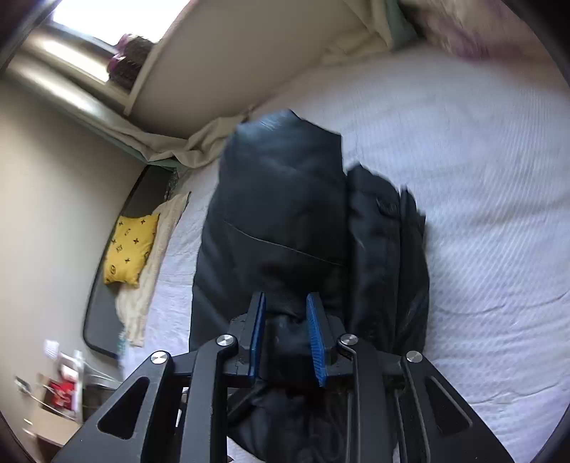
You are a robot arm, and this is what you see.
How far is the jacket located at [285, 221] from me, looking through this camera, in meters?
About 0.12 m
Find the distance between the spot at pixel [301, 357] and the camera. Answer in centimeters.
About 10 cm
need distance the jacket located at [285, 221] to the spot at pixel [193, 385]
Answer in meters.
About 0.09 m
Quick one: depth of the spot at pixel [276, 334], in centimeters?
About 11 cm
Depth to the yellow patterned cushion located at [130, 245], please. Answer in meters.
About 0.81 m
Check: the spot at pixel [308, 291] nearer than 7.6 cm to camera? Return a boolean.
False
